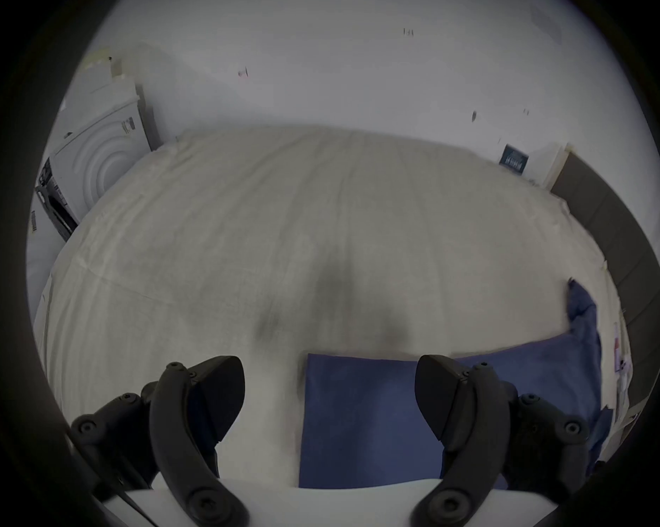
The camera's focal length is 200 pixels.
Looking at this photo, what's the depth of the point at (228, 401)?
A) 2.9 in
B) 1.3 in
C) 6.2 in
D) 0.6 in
A
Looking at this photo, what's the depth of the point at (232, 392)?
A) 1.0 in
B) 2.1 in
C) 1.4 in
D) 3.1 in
D
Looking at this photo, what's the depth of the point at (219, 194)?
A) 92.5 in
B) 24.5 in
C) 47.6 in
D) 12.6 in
D
